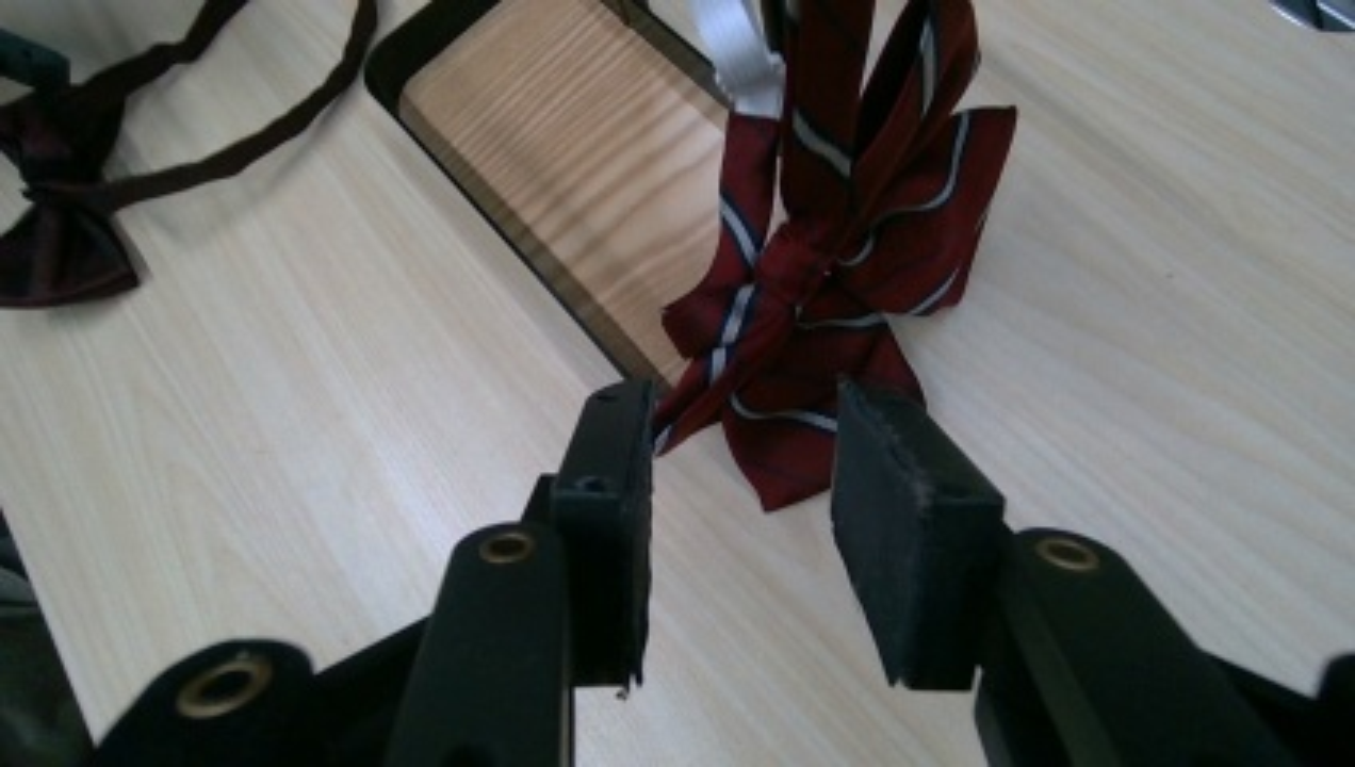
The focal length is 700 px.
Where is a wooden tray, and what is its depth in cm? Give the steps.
Position in the image: (548, 91)
Edge pixels: (502, 232), (697, 57)
Span in the image = sqrt((697 - 502)^2 + (232 - 57)^2) = 262 px
Real span ≈ 10.2 cm
Distance = focal length * real span / span in the image = 700 * 10.2 / 262 = 27.3 cm
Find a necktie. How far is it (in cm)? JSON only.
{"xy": [883, 164], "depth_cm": 17.5}
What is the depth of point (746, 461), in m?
0.22
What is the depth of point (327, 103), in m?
0.31
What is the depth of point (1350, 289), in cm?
21.8
